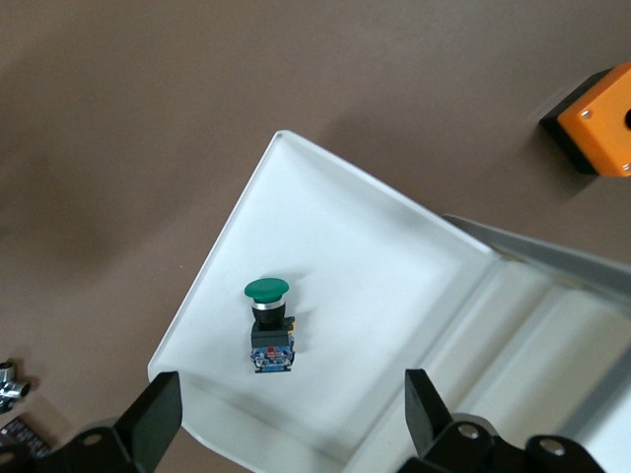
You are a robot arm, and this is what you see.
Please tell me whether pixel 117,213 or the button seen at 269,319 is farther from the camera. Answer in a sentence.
Pixel 117,213, it's more distant.
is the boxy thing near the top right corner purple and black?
no, it's orange and black.
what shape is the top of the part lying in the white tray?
it's round, like a flattened mushroom cap.
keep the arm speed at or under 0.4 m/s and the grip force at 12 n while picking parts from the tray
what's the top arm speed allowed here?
0.4 m/s
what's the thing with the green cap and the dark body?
a push button switch
